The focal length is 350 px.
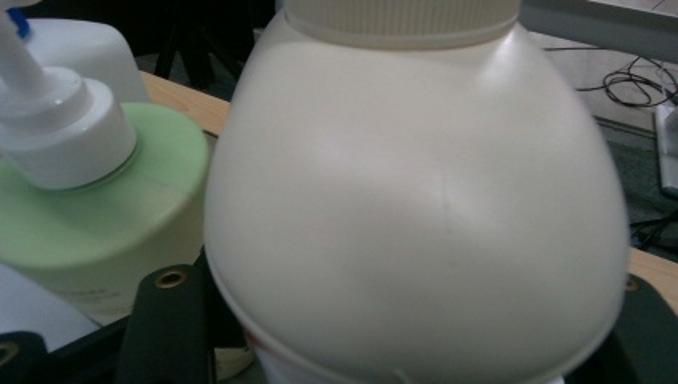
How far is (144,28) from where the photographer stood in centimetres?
129.4

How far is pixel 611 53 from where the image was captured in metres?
1.684

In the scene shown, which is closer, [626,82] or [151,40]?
[151,40]

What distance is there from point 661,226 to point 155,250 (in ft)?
4.565

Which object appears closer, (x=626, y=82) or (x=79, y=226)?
(x=79, y=226)

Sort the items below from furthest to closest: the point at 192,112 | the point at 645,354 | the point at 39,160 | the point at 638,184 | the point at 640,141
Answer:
the point at 640,141
the point at 638,184
the point at 192,112
the point at 39,160
the point at 645,354

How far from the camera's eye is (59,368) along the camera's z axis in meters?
0.071

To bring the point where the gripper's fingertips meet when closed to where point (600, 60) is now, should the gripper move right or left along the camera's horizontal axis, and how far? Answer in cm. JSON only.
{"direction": "right", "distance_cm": 124.1}

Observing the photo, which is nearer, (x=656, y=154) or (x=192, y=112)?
(x=192, y=112)

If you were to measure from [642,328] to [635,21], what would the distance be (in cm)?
185.8

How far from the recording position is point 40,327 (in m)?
0.270

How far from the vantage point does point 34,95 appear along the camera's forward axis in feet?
0.323

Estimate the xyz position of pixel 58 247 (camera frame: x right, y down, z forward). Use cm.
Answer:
(-8.6, 1.7, 10.6)

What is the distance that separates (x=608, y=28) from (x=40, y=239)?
1880 mm

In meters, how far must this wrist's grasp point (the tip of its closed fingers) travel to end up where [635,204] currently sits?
1.409

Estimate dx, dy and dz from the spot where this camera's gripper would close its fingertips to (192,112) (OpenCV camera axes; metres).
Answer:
(-0.200, -0.110, 0.344)

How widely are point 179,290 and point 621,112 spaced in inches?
71.74

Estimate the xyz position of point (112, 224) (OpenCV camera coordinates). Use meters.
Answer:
(-0.072, 0.011, 0.110)

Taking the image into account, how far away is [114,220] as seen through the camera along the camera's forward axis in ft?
0.363

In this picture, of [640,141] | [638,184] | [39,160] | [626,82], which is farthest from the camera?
[626,82]

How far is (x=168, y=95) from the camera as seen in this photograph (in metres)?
0.476

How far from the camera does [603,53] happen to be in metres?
1.682

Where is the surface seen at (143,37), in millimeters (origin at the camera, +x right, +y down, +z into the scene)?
(-747, -589, 1320)

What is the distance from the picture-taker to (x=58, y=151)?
102 millimetres

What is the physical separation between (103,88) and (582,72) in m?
1.962

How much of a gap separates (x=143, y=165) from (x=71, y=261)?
0.122ft

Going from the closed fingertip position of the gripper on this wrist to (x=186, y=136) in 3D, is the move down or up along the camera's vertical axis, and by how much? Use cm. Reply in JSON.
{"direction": "up", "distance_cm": 2.8}
